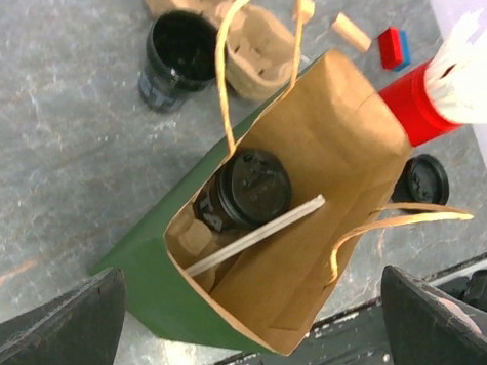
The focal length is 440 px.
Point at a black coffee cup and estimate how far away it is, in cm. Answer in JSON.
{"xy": [175, 76], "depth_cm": 45.7}
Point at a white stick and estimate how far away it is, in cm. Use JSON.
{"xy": [270, 229], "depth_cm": 42.7}
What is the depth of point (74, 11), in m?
0.536
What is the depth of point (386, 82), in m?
0.779
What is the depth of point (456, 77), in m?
0.562
